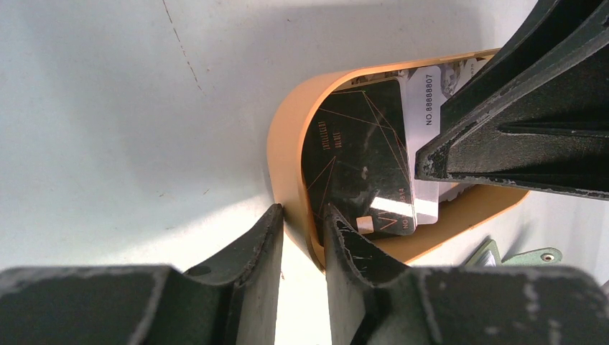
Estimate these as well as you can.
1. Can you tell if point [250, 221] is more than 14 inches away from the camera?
nope
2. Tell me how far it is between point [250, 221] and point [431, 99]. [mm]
112 millimetres
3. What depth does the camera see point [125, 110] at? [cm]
12.5 centimetres
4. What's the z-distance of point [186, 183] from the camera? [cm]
14.2 centimetres
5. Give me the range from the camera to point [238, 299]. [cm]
5.1 centimetres
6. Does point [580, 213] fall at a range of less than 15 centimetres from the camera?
nope
